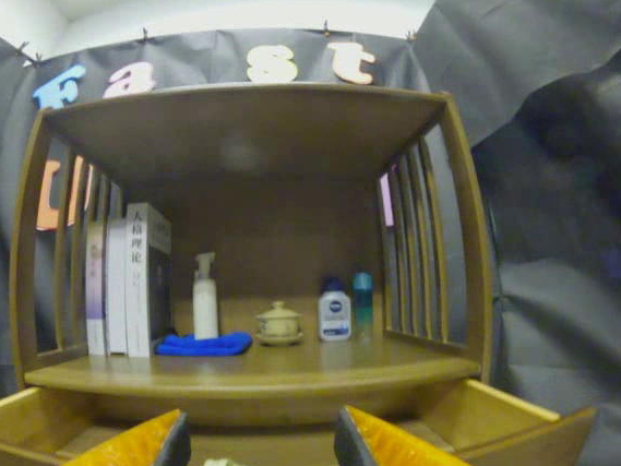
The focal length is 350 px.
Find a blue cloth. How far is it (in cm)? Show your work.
Pixel: (203, 345)
Opposite edges: (156, 346), (251, 343)
Span in the image = sqrt((251 - 156)^2 + (346 - 343)^2) = 95 px
Physical span ≈ 15.1 cm
Depth = focal length * physical span / span in the image = 350 * 15.1 / 95 = 55.6 cm
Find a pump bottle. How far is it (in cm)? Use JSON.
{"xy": [205, 296], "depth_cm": 63.6}
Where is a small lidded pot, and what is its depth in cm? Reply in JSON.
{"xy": [278, 321], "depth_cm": 60.4}
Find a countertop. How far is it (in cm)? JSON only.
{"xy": [260, 372], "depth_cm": 40.7}
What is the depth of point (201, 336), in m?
0.618
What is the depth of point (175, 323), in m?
0.677
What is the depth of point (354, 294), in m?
0.652
